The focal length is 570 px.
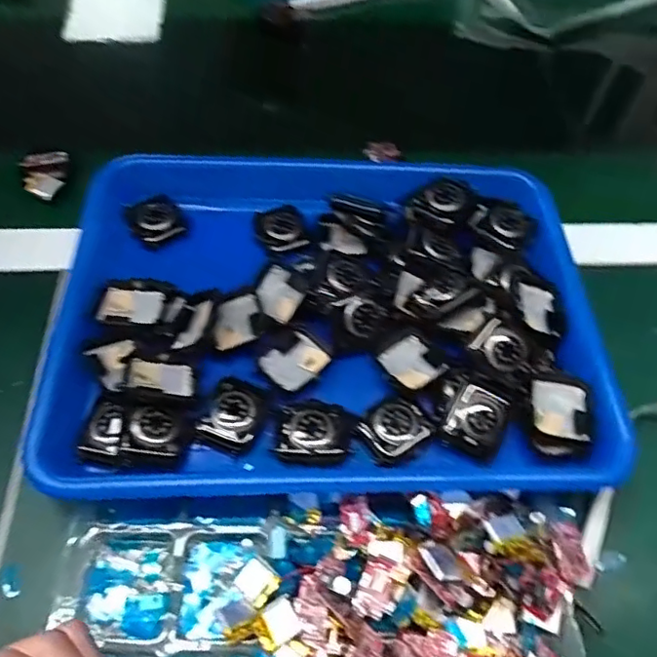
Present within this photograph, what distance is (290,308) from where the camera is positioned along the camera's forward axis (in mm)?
355

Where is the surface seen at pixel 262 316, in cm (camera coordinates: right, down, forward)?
(-4.1, -0.8, 35.5)

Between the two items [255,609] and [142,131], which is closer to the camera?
[255,609]

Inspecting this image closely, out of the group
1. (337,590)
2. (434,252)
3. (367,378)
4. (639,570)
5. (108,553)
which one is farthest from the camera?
(639,570)

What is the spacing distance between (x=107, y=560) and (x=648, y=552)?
1.349 feet

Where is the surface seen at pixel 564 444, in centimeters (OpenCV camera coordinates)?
(13.4, 6.5, 32.2)

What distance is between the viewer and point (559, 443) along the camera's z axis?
1.057 feet

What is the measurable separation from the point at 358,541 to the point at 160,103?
95.4 cm

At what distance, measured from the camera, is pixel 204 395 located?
335 mm

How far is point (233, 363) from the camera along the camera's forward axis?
0.349 metres

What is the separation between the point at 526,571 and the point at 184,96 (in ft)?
3.284

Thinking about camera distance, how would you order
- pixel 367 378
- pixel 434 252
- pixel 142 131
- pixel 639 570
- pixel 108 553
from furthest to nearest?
pixel 142 131, pixel 639 570, pixel 434 252, pixel 367 378, pixel 108 553

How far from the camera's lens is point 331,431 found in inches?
12.59

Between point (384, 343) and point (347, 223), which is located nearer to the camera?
point (384, 343)

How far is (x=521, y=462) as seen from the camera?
317mm

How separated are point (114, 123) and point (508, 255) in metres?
0.860

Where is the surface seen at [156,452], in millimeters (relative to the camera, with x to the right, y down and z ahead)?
(-95, 69, 315)

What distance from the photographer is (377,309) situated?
35.8cm

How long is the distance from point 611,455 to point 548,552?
62mm

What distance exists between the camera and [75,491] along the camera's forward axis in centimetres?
28.8

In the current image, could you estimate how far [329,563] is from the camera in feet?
0.970

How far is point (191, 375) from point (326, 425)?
3.46 inches

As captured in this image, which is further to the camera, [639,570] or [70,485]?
[639,570]
